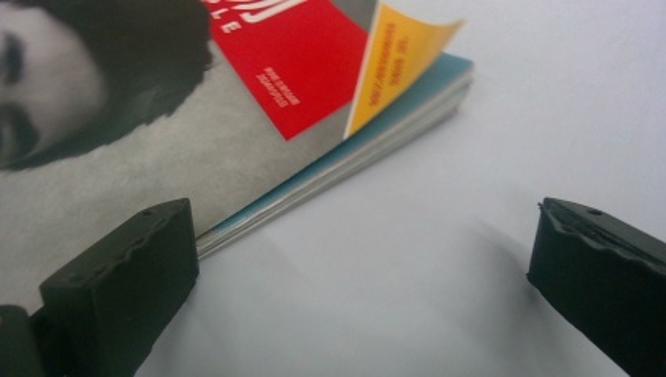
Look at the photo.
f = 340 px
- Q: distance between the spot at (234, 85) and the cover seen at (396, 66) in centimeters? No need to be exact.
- 6 cm
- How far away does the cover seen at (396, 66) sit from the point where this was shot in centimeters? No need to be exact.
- 13 cm
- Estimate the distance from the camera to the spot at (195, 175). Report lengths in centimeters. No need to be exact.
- 11 cm
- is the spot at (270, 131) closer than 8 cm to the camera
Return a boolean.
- false
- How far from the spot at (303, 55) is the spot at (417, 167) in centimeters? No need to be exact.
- 6 cm
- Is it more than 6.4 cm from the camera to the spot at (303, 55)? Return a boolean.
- true
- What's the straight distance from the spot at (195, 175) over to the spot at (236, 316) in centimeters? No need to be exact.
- 5 cm
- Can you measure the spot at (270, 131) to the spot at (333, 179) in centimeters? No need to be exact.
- 3 cm
